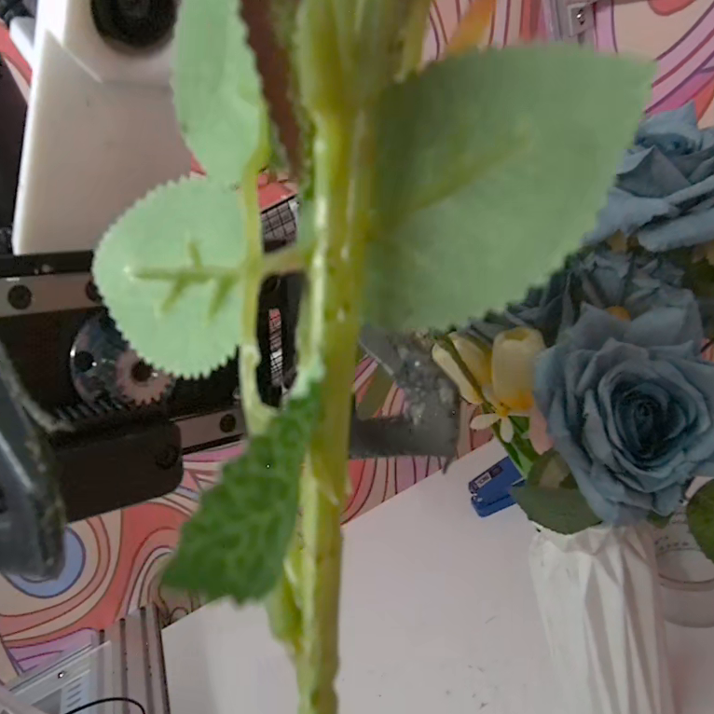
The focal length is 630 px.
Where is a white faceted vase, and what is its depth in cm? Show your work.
Position in the image: (612, 626)
Edge pixels: (551, 655), (666, 637)
Span in pixels = sqrt((666 - 551)^2 + (655 - 637)^2) = 116 px
True span: about 7.7 cm
Depth = focal length * true span / span in pixels = 630 * 7.7 / 116 = 41.8 cm
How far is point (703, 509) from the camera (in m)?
0.270
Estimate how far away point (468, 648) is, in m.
0.625
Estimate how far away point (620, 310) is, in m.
0.282
